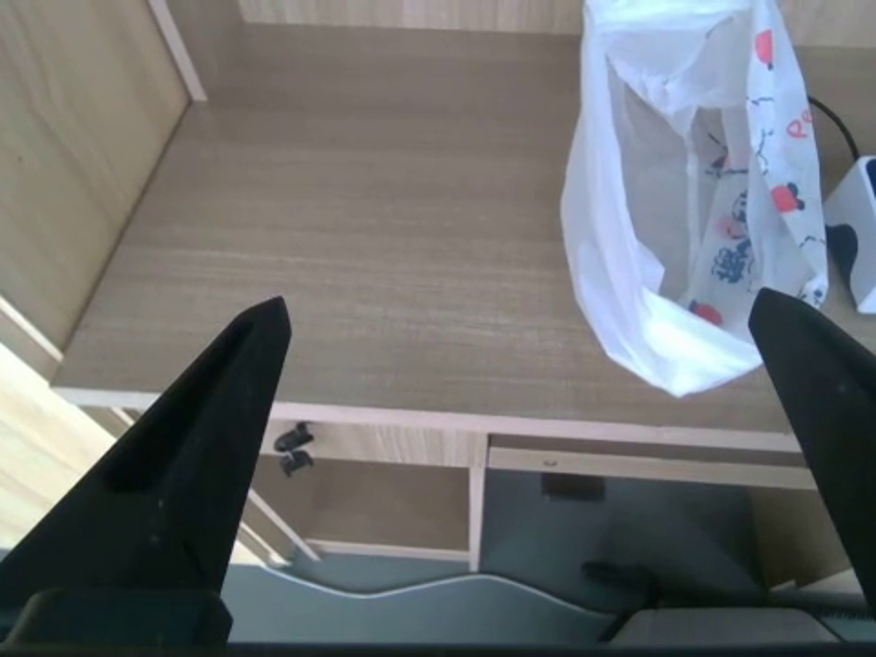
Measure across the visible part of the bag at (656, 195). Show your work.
Physical size: about 19.6 cm
Endpoints: (562, 204), (818, 181)
Size in pixels = sqrt((818 - 562)^2 + (204 - 181)^2) = 257 px
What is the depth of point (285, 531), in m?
0.901
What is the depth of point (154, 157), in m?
0.559
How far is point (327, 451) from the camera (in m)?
0.541
